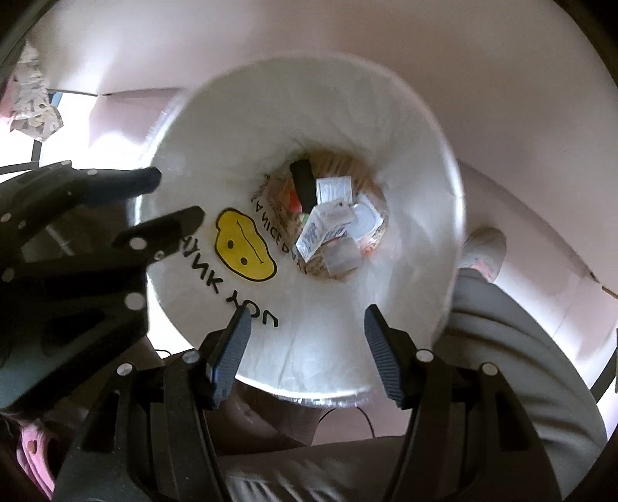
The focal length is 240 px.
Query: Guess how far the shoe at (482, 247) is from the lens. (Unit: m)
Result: The depth is 0.315 meters.
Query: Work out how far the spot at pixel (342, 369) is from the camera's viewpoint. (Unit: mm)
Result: The spot at pixel (342, 369) sits about 176 millimeters away.
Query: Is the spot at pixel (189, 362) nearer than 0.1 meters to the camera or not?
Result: yes
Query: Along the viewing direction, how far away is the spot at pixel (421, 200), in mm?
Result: 150 millimeters.
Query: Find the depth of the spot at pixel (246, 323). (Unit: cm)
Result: Its depth is about 11.3 centimeters.
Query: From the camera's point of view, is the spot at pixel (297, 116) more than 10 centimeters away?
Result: yes
